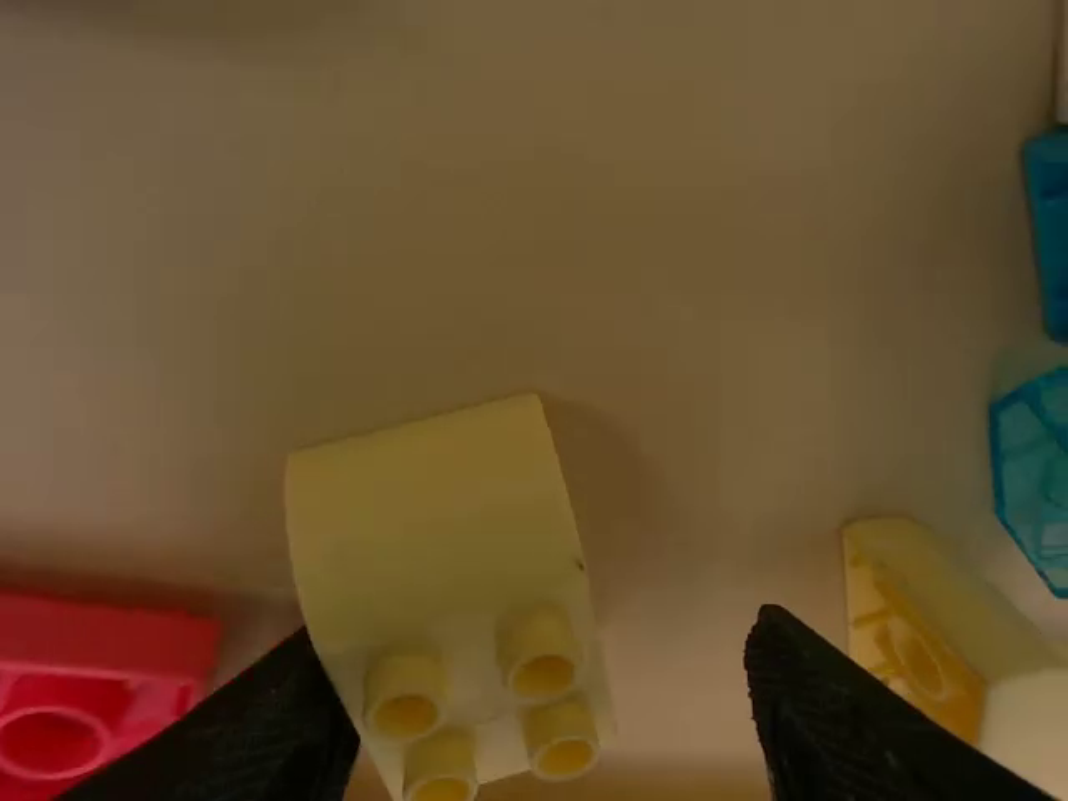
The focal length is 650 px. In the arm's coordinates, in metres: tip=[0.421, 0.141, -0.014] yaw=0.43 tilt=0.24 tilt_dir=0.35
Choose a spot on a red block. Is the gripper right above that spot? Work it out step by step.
Red block: pixel (100, 676)
Where the gripper would land: (551, 643)
Error right in the image ≈ -0.055 m
Error up in the image ≈ 0.011 m, after correcting for the viewing angle (in raw pixels, the point is below the landing spot)
Image right, in the arm's axes = (cos(yaw), sin(yaw)) = (cos(0.43), sin(0.43)) = (0.909, 0.417)
Image up, in the arm's axes = (-sin(yaw), cos(yaw)) = (-0.417, 0.909)
Move = error right × image right + error up × image up = -0.055 × (0.909, 0.417) + 0.011 × (-0.417, 0.909) = (-0.055, -0.013) m
New position = tip + move = (0.421, 0.141) + (-0.055, -0.013) = (0.366, 0.128) m
Distance to move = √((-0.055)² + (-0.013)²) = 0.057 m
Lined up (within 0.02 m)? 0.057 ≥ 0.02, so no
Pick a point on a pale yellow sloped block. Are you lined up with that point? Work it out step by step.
Pale yellow sloped block: pixel (438, 553)
Where the gripper would land: (551, 643)
Error right in the image ≈ -0.014 m
Error up in the image ≈ 0.027 m
Image right, in the arm's axes = (cos(yaw), sin(yaw)) = (cos(0.43), sin(0.43)) = (0.909, 0.417)
Image up, in the arm's axes = (-sin(yaw), cos(yaw)) = (-0.417, 0.909)
Move = error right × image right + error up × image up = -0.014 × (0.909, 0.417) + 0.027 × (-0.417, 0.909) = (-0.024, 0.019) m
New position = tip + move = (0.421, 0.141) + (-0.024, 0.019) = (0.397, 0.160) m
Distance to move = √((-0.024)² + 0.019²) = 0.031 m
Lined up (within 0.02 m)? 0.031 ≥ 0.02, so no
